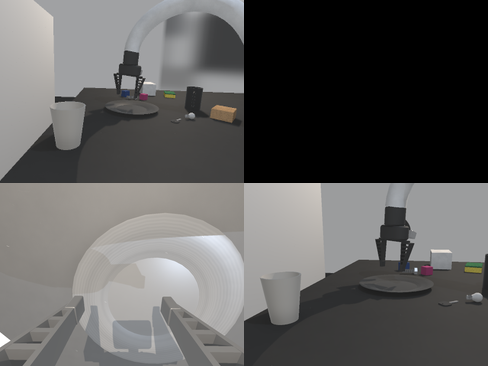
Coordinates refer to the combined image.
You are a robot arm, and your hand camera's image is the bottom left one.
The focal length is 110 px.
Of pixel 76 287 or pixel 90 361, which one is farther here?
pixel 90 361

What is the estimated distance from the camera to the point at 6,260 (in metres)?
0.165

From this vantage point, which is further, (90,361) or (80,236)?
(90,361)

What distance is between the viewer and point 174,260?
0.470ft

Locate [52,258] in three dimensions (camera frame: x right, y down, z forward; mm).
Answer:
(-101, -23, 159)

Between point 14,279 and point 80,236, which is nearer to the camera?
point 80,236

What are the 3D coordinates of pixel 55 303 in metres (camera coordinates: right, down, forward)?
(-0.112, 0.049, 0.185)

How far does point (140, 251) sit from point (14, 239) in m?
0.177

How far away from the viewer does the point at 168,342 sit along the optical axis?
184 mm

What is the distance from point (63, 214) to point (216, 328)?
0.878 ft

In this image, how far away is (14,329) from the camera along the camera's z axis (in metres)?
0.211

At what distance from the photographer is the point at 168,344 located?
0.602 feet

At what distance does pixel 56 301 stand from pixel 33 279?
48mm

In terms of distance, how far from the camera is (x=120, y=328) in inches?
7.29

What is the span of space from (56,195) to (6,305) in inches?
8.04

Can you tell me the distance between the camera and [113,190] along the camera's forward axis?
127 millimetres

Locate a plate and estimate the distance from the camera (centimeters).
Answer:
(151, 273), 15.2 centimeters

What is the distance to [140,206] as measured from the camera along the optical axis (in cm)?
13.0
